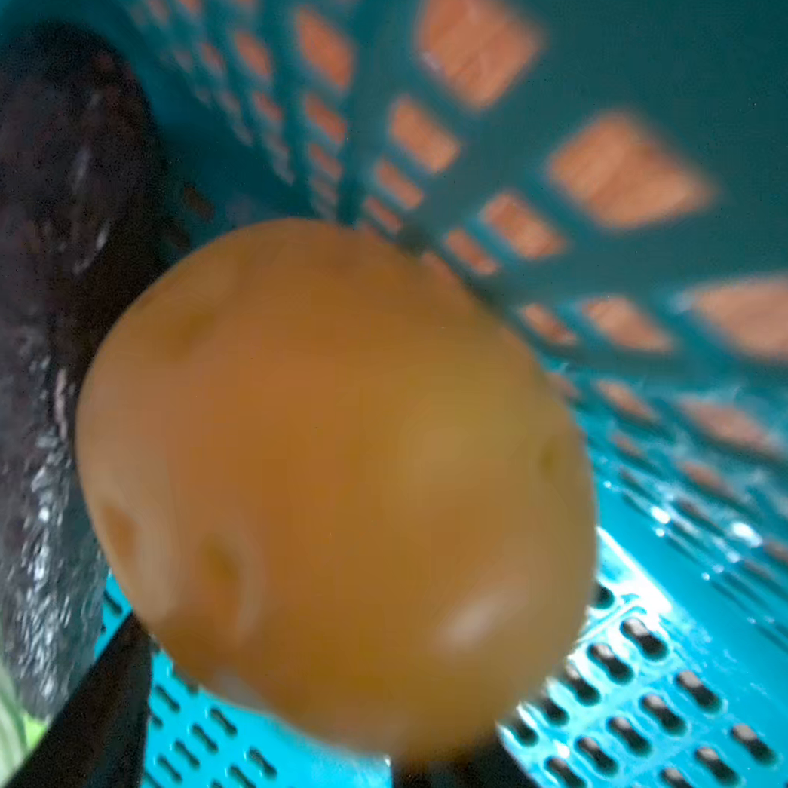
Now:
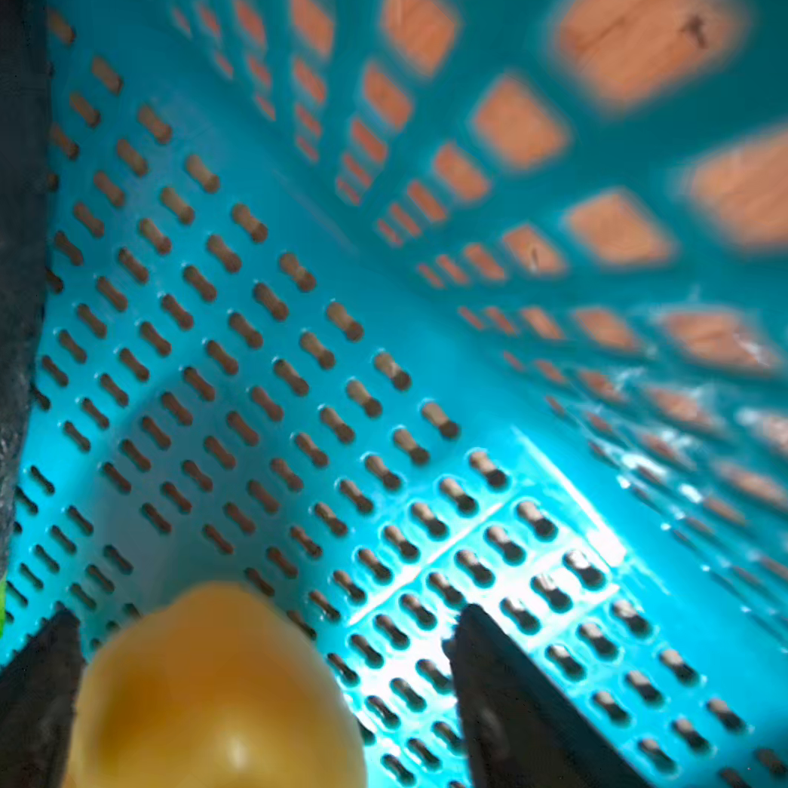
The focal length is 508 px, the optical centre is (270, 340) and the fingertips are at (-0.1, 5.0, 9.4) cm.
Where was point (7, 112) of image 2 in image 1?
[126, 249]
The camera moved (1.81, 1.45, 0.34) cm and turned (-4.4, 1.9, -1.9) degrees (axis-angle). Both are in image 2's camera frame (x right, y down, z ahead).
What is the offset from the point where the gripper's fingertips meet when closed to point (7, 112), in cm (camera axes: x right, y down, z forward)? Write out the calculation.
Match in image 1: (126, 249)
Lens distortion: small
With the camera's turn undone = (126, 249) rotated by (4.4, -1.9, 1.9) degrees = (109, 202)
Disparity in x = 109 − 7 = 102 px
Pixels from centre = 109 − 270 = -161 px
Depth = (focal length × move right − pixels from centre × move ahead) ÷ disparity = (508 × 1.81 − (-161) × 0.34) ÷ 102 = (919.48 − (-54.74)) ÷ 102 = 974.22 ÷ 102 = 9.6 cm
Right of the camera ≈ -4.9 cm
Down from the camera ≈ -4.0 cm
Offset = (right, down, depth) − fingertips = (-4.9, -4.0, 9.6) − (-0.1, 5.0, 9.4) = (-4.8, -9.0, 0.2) cm
Would closing now pinch that exact spot? no
